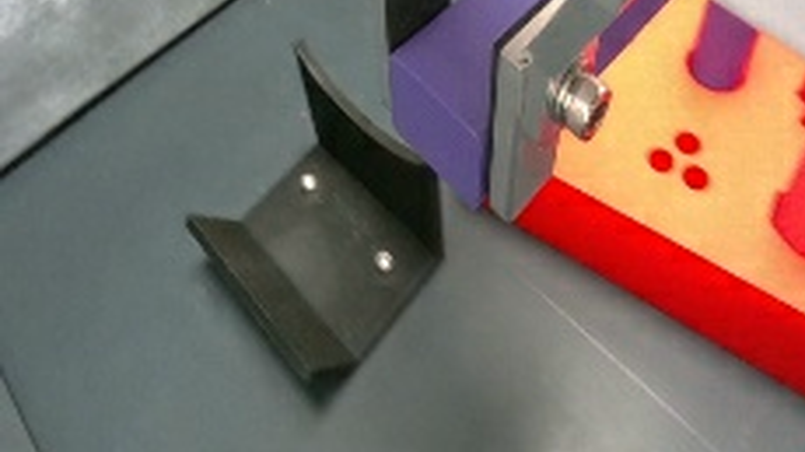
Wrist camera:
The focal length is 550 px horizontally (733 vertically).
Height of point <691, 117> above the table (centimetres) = 5
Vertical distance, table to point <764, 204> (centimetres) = 5
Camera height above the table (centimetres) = 29
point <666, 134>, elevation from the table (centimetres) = 5
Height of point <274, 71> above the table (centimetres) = 0
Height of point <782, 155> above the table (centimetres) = 5
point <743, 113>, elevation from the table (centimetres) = 5
